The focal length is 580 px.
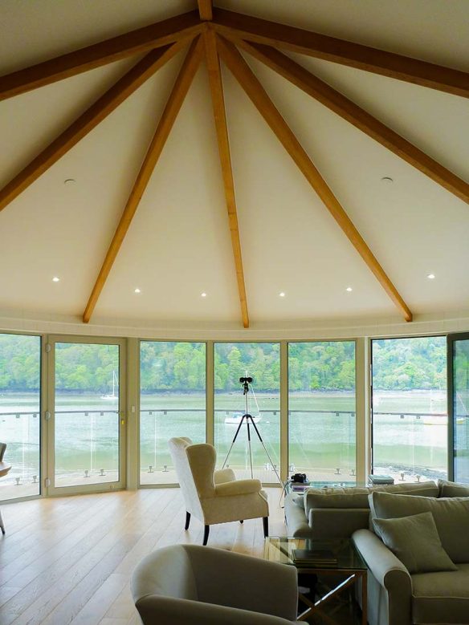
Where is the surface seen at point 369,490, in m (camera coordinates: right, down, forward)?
(1.01, 1.34, 4.39)

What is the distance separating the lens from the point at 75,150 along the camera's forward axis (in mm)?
4703

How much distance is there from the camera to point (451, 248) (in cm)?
589

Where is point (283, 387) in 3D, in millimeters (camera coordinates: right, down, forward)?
(714, 1079, 8438)

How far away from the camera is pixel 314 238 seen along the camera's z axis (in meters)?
6.27

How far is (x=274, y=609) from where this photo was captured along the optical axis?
9.82 ft

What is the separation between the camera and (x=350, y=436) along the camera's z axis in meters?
8.14

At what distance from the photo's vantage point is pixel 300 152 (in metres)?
4.72

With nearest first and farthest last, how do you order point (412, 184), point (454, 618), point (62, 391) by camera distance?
point (454, 618) → point (412, 184) → point (62, 391)

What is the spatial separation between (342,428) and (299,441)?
2.11 ft

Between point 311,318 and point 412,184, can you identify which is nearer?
point 412,184

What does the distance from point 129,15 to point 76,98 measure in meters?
0.88

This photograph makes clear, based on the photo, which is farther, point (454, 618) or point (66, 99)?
point (66, 99)

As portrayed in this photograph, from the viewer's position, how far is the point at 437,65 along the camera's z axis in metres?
3.34

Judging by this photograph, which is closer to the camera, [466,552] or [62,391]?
[466,552]

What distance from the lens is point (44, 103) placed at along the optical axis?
3.97 meters

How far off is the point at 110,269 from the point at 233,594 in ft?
14.4

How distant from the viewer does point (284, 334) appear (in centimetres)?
839

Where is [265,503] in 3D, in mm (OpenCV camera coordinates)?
(302, 1866, 5699)

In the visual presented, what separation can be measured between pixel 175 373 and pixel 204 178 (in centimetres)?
378

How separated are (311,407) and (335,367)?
2.22ft

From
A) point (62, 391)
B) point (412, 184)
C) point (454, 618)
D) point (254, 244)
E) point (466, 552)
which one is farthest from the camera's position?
point (62, 391)

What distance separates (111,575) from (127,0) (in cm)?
415
